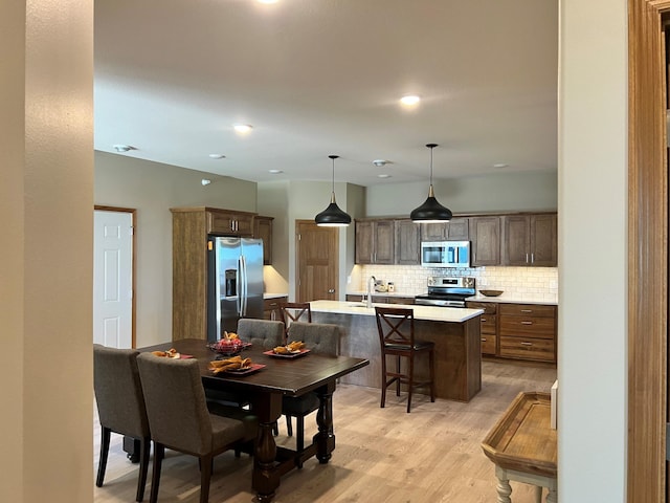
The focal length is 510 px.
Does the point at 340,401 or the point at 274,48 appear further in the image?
the point at 340,401

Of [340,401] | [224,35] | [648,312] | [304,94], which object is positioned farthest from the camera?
[340,401]

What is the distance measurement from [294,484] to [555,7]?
3.09 meters

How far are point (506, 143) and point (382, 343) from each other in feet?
8.09

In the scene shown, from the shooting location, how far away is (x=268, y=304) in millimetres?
7781

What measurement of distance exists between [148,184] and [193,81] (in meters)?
3.33

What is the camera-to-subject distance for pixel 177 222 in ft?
22.1

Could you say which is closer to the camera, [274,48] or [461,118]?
[274,48]

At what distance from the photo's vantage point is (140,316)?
6395mm

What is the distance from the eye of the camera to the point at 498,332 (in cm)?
710

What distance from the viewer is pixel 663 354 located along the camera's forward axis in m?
1.24

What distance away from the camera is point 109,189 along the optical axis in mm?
6004

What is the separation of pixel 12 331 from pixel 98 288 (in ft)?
17.0

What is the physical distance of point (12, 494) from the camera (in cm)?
114

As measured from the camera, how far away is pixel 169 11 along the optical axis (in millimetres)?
2463

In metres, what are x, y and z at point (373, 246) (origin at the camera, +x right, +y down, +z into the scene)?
(0.63, -0.08, 8.43)

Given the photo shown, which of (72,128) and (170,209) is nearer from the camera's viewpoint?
(72,128)

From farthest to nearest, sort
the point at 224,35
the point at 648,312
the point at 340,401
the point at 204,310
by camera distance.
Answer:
the point at 204,310 → the point at 340,401 → the point at 224,35 → the point at 648,312

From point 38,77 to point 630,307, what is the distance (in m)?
1.51

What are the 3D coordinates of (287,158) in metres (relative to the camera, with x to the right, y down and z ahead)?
(-0.59, -1.15, 6.36)

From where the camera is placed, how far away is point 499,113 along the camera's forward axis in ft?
13.9

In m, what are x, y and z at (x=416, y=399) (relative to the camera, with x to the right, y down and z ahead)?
(0.83, 1.51, 5.22)

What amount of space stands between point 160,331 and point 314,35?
500 cm
